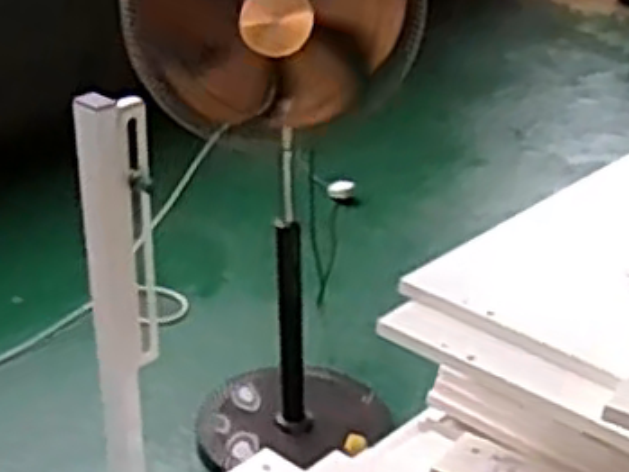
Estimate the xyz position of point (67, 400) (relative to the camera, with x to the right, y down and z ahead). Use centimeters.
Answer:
(-52.8, 35.2, 229.7)

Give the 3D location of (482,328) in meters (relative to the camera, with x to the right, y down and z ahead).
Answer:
(0.167, 0.095, 1.150)

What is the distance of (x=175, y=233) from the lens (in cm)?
277.6

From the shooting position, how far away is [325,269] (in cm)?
290.4

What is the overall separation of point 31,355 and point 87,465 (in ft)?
1.360

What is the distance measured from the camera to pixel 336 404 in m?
2.568

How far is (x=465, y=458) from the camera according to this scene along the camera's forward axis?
1.192m

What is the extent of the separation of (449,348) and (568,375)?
0.441 feet

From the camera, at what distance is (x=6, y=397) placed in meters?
2.341

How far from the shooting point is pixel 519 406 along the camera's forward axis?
4.111 feet

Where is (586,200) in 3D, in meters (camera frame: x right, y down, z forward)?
(0.363, -0.046, 1.559)

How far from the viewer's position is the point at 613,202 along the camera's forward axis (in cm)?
154.3

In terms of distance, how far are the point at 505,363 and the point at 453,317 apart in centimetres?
8.4

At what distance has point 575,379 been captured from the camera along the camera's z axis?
1.064 metres

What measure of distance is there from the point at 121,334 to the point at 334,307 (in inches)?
62.63

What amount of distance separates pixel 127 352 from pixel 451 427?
0.421 meters

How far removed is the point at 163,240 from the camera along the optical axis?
9.067 ft

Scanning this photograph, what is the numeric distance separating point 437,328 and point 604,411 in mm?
211
